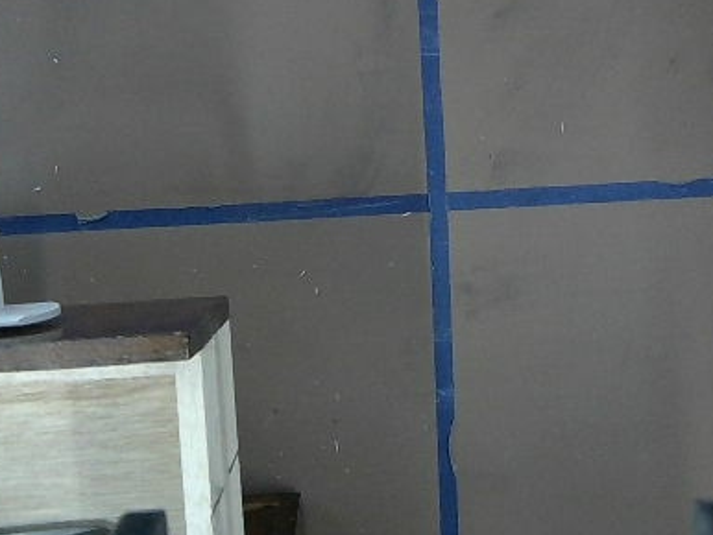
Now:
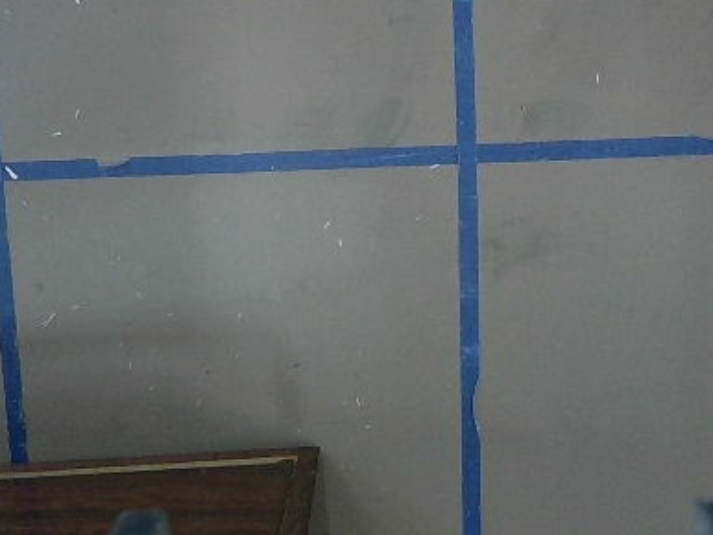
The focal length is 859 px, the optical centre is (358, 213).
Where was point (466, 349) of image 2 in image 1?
[441, 392]
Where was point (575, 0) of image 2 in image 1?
[538, 53]
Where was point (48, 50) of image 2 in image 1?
[27, 108]
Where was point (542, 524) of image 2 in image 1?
out of view
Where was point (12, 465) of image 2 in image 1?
out of view
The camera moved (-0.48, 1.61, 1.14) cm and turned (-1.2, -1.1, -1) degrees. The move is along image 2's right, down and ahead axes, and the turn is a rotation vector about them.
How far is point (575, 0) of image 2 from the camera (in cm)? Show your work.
Same point in image 1: (538, 53)
Lens distortion: small
Without the rotation = (538, 53) rotated by (1.2, 1.1, 1) degrees = (559, 37)
Shift in y = 37 - 0 = 37 px
Pixels from centre = 37 - 213 = -176 px
Depth = (focal length × move down - pixels from centre × move ahead) / shift = (859 × 1.61 - (-176) × 1.14) / 37 = (1382.99 - (-200.64)) / 37 = 1583.63 / 37 = 42.8 cm
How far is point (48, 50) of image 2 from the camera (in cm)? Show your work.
Same point in image 1: (27, 108)
Lens distortion: small
Without the rotation = (27, 108) rotated by (1.2, 1.1, 1) degrees = (47, 85)
Shift in y = 85 - 50 = 35 px
Pixels from centre = 85 - 213 = -128 px
Depth = (focal length × move down - pixels from centre × move ahead) / shift = (859 × 1.61 - (-128) × 1.14) / 35 = (1382.99 - (-145.92)) / 35 = 1528.91 / 35 = 43.7 cm
